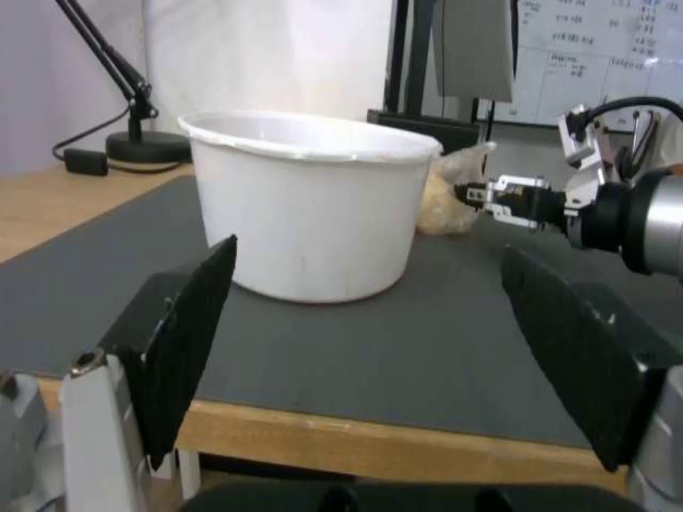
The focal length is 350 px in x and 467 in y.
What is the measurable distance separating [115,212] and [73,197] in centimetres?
9.1

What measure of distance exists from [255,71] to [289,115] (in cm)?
40.2

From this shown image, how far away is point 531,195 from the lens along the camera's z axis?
0.358 m

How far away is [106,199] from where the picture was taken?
1.431 ft

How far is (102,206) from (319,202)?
32.6 centimetres

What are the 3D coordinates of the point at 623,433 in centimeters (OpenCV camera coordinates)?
(6.2, 3.0, 7.6)

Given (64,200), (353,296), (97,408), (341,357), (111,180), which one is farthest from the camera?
(111,180)

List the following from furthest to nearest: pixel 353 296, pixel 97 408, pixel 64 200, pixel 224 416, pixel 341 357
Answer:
pixel 64 200, pixel 353 296, pixel 341 357, pixel 224 416, pixel 97 408

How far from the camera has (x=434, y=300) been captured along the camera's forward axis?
306 millimetres

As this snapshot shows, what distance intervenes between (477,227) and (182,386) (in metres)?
0.456

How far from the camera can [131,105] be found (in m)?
0.632

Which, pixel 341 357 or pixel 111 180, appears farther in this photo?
pixel 111 180

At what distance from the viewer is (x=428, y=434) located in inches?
7.71

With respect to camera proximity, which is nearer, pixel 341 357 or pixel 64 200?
pixel 341 357

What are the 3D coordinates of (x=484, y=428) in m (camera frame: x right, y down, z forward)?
(0.082, 0.075, 0.199)

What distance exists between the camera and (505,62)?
1649 millimetres

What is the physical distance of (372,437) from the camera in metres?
0.195

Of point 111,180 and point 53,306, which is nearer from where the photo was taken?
point 53,306

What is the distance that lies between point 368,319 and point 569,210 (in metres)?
0.213

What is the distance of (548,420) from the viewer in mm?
205

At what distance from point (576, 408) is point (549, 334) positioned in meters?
0.016

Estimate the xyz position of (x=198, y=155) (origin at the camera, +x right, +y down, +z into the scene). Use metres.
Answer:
(-0.108, -0.056, 0.261)

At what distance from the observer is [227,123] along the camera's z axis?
1.242 feet
